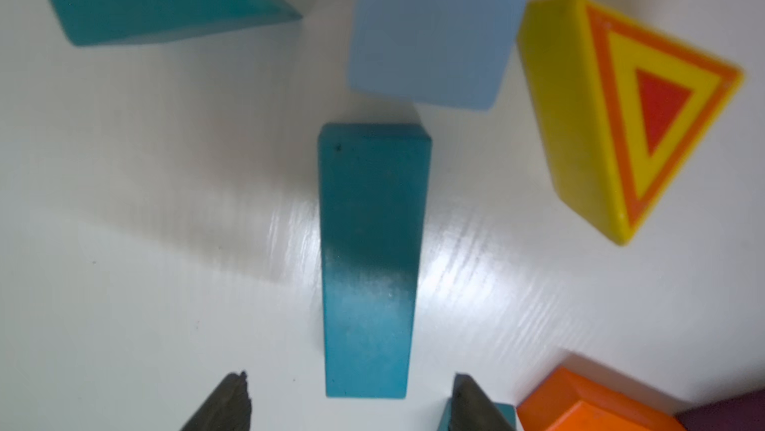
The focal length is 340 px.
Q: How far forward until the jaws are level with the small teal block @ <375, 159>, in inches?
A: About 0.7 inches along the axis.
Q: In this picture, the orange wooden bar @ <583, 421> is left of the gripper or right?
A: Should be right.
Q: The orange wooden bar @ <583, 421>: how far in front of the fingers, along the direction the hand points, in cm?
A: 1.4 centimeters more.
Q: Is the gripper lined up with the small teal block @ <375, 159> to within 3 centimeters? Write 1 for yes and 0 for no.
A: 0
